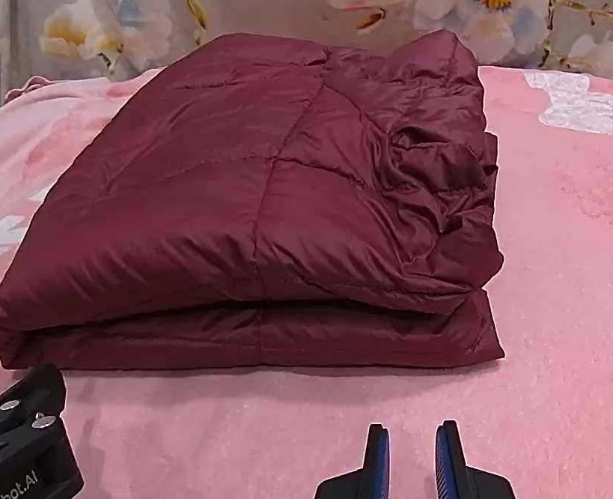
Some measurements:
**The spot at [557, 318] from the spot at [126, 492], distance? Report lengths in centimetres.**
Somewhere around 19.5 centimetres.

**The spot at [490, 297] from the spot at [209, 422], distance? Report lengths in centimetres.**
Somewhere around 13.9 centimetres.

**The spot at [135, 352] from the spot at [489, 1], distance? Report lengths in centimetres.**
Somewhere around 68.7 centimetres.

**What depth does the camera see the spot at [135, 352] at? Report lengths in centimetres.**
The spot at [135, 352] sits about 18.8 centimetres away.

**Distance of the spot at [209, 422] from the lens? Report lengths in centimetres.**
Approximately 16.6 centimetres.

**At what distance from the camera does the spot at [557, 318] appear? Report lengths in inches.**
Around 7.3 inches.

